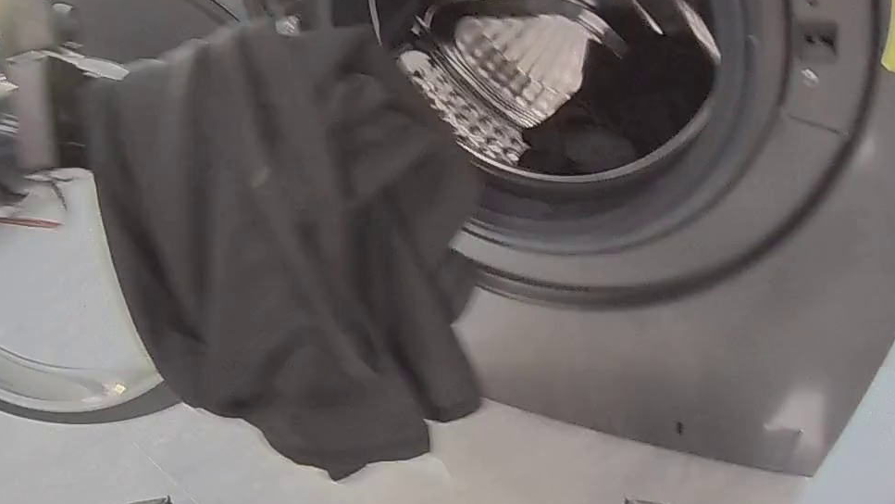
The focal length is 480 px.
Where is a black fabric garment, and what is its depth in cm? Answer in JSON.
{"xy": [287, 196], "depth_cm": 19.9}
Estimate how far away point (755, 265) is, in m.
0.28
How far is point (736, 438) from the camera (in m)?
0.40
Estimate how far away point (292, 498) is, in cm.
62.4
